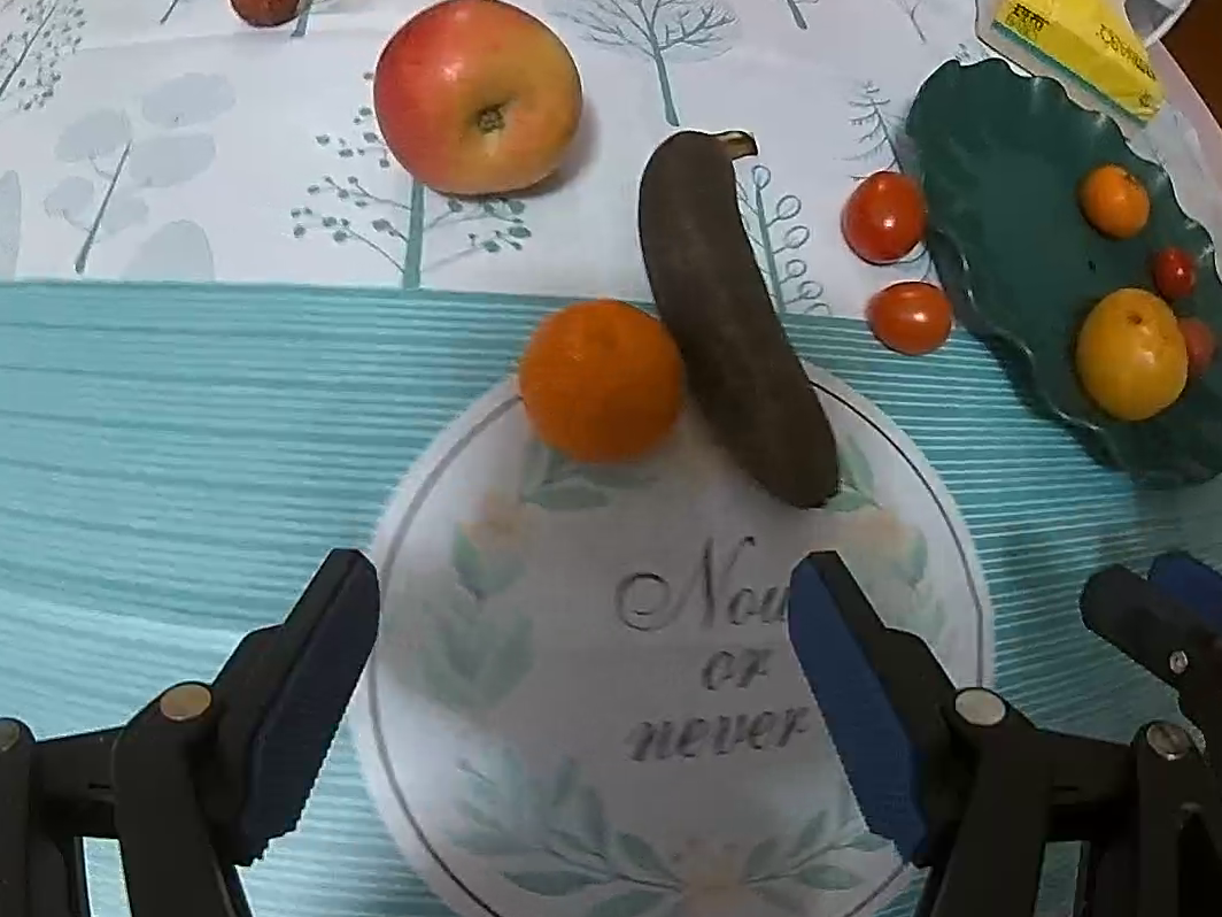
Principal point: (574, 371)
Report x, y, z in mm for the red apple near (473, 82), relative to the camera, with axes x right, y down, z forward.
(-31, -91, 201)
